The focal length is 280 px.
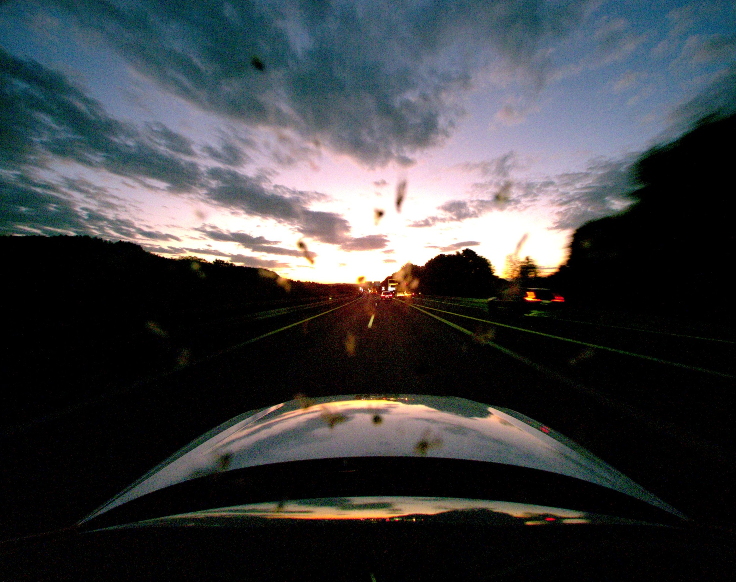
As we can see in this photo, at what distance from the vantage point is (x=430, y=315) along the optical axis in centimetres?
1689

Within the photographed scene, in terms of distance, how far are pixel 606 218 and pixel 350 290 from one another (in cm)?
4405

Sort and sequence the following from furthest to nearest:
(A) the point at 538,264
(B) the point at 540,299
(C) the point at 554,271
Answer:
(A) the point at 538,264, (C) the point at 554,271, (B) the point at 540,299

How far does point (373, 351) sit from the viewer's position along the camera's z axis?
23.0 ft

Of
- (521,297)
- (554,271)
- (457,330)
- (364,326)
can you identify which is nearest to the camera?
(457,330)

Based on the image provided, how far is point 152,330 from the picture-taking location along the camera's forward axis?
697 cm

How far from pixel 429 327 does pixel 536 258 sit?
98.4ft

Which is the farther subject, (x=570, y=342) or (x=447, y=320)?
(x=447, y=320)

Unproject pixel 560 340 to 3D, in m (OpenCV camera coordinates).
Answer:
(5.37, 1.44, 7.90)

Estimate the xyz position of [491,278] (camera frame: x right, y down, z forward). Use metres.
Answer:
(29.32, -2.70, 67.90)

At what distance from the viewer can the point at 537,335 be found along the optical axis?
871 cm

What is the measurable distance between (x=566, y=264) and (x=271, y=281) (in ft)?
78.3

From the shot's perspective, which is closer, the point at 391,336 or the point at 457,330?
the point at 391,336

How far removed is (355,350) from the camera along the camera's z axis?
7106 millimetres

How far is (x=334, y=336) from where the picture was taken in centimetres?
955

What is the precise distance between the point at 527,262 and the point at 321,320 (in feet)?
99.9

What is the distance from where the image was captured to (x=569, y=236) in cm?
2312

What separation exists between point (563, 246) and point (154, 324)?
1111 inches

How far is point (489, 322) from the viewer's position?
12.2 metres

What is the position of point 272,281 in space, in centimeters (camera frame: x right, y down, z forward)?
(-631, -48, 1734)

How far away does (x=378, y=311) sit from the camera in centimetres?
2127

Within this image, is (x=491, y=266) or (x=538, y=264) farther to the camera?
(x=491, y=266)

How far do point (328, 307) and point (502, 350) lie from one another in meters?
21.0
